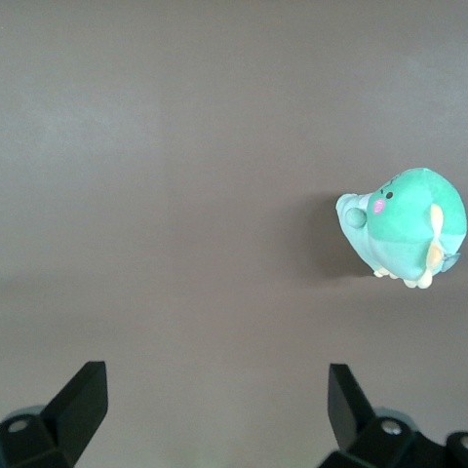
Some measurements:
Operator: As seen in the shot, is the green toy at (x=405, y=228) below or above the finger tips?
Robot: above
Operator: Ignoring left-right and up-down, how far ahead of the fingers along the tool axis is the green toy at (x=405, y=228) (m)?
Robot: 0.241 m
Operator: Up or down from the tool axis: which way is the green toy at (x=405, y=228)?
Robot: up
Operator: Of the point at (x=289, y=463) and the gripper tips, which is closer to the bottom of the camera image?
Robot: the point at (x=289, y=463)
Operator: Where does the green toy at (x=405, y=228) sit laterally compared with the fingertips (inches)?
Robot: right by 7.2 in
